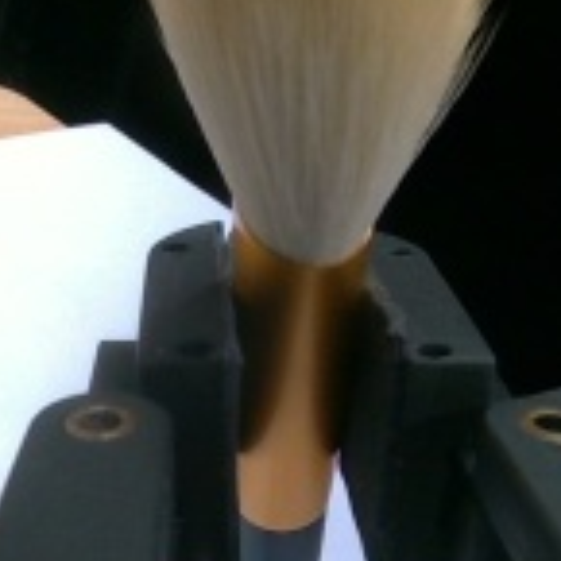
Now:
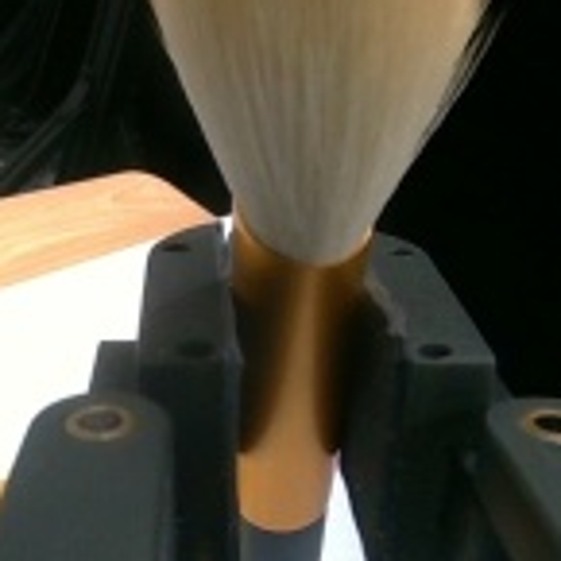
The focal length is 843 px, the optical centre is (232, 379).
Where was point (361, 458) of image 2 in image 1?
on the gripper
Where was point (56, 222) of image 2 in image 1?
out of view
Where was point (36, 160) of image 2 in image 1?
out of view
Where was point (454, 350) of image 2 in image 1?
on the gripper
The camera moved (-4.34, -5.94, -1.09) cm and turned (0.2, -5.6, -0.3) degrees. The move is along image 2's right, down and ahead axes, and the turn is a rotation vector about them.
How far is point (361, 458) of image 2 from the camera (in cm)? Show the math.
In image 1: it moves with the camera, so can't triangulate
Depth by eye ≈ 10.2 cm
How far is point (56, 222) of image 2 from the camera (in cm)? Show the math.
In image 1: out of view, so can't triangulate
Depth by eye ≈ 57.4 cm
